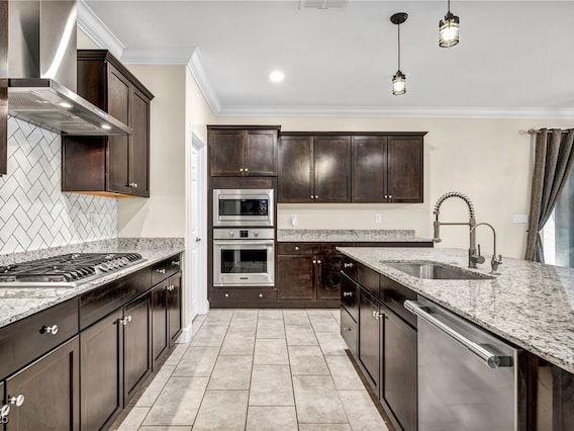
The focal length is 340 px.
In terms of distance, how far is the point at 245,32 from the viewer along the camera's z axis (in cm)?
293

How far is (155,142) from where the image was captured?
10.8ft

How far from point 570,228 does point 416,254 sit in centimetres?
402

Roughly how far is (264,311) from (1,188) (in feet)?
10.5

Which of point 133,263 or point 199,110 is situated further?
point 199,110

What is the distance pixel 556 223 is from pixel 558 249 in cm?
39

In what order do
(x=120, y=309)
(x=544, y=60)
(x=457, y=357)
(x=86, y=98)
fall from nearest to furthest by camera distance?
1. (x=457, y=357)
2. (x=120, y=309)
3. (x=86, y=98)
4. (x=544, y=60)

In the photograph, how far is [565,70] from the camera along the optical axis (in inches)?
152

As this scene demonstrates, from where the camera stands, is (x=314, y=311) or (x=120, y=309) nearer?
(x=120, y=309)

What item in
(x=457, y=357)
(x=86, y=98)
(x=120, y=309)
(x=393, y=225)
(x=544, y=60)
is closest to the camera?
(x=457, y=357)

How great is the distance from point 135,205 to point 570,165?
582 cm

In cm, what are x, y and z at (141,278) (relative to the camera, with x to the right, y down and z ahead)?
(-97, 42, 224)

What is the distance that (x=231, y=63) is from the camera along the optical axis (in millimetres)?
3522

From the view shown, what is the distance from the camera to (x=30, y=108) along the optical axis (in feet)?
5.88

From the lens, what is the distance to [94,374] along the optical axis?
1621 mm

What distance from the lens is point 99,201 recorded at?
2967 millimetres

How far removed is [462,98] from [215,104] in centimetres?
334

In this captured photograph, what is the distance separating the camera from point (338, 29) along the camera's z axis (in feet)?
9.55

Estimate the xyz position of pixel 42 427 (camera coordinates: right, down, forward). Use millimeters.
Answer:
(-915, 793, 1248)

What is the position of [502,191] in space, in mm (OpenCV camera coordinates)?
(3202, -353, 5202)

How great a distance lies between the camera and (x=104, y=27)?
2.80 metres

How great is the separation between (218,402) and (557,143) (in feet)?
18.4

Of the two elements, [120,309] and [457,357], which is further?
[120,309]
